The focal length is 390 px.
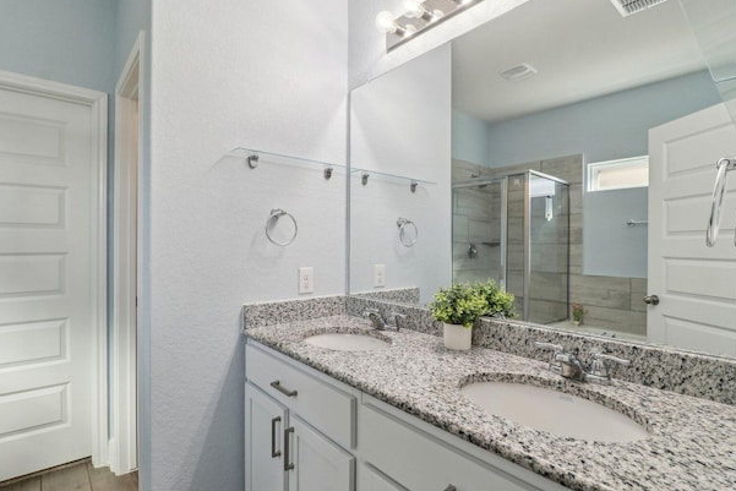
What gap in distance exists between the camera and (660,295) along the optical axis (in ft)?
3.43

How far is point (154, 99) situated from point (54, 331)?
1448mm

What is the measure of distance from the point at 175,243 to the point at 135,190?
86 centimetres

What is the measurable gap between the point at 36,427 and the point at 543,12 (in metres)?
2.96

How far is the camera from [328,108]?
1.96 m

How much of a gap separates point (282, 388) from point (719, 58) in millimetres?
1441

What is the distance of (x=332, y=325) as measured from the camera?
174cm

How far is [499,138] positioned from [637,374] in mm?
854

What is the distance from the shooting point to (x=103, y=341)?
214 cm

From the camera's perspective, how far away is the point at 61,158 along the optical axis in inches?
81.1

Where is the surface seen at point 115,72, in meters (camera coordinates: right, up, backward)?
(-1.39, 0.95, -2.16)

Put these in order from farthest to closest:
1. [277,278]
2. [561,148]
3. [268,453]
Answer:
[277,278], [268,453], [561,148]

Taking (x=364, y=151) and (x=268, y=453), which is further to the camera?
(x=364, y=151)

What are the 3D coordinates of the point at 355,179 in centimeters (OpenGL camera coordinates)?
(-6, 34, -199)

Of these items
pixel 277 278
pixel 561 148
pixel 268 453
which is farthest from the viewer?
pixel 277 278

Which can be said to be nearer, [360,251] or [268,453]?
[268,453]

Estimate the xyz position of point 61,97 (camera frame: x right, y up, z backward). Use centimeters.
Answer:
(-161, 78, -205)

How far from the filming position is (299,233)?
1.84 metres

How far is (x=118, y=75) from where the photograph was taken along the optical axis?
2.10 m

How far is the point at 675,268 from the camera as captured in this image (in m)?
1.02

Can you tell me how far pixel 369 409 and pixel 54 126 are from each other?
2203 mm

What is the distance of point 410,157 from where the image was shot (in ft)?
5.99

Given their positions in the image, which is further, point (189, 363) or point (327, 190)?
point (327, 190)
